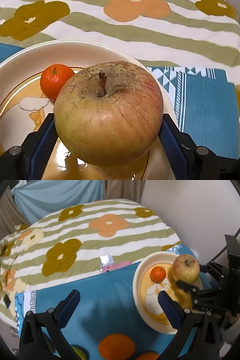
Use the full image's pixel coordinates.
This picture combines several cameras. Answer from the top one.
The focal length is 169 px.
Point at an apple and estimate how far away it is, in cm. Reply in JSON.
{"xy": [109, 112], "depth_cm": 8.0}
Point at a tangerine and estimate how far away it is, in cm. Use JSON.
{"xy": [56, 80], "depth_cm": 15.0}
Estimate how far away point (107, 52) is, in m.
0.17
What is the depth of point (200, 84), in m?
0.18
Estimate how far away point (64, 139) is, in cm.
8.6
